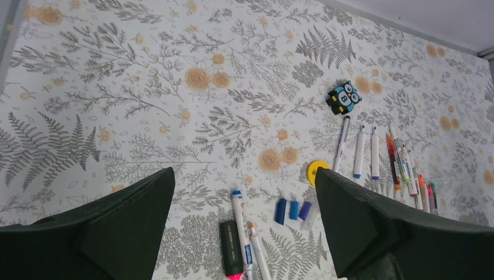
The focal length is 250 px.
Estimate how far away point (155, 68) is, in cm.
39.3
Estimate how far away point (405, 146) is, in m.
0.550
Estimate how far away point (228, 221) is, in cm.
37.5
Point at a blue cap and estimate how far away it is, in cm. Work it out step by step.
Location: (282, 203)
Opposite edges: (279, 223), (282, 198)
Size in pixels = √((282 - 279)² + (223 - 198)²) = 25 px
True size ≈ 4.0 cm
Depth = focal length × true size / size in pixels = 250 × 4.0 / 25 = 40.0 cm
